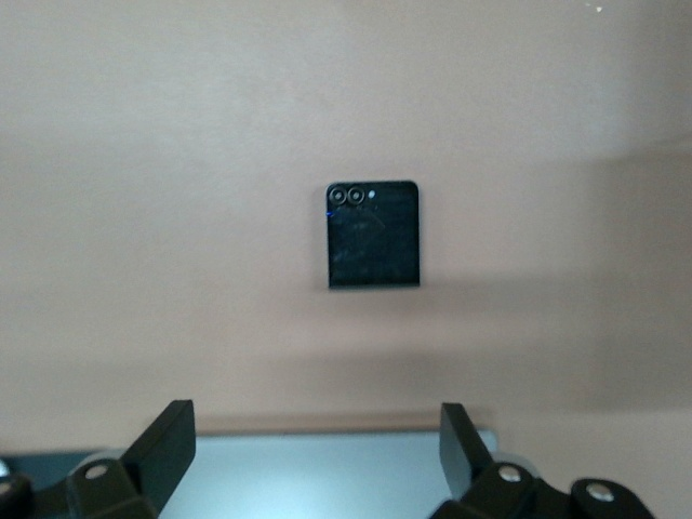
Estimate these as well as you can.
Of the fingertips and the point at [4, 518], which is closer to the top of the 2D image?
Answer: the fingertips
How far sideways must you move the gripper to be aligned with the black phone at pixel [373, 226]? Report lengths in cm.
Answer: 3.2 to the right
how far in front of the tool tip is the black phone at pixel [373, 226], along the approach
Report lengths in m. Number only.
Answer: 0.174
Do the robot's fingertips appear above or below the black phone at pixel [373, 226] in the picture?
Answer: below
